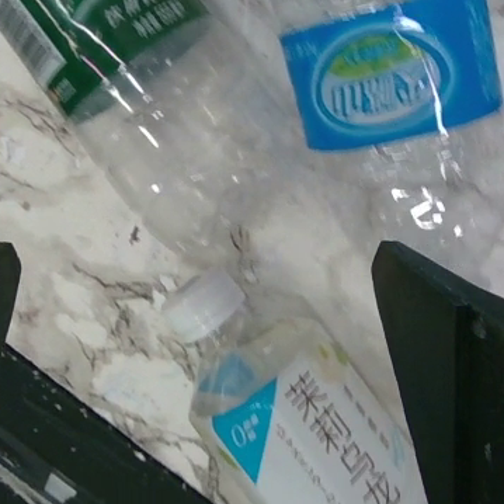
(1) Going sideways from the right border of the picture to the white cap at (204, 303), would the path cross the bottle at (299, 430)'s horizontal position?
Solution: yes
(2) In the camera's image, would moving the bottle at (299, 430) straight to the right head it toward the white cap at (204, 303)?
Solution: no
(3) Suppose a haze effect is added that grows stronger toward the bottom of the picture; which of the white cap at (204, 303) or the bottle at (299, 430) looks hazier?
Solution: the bottle
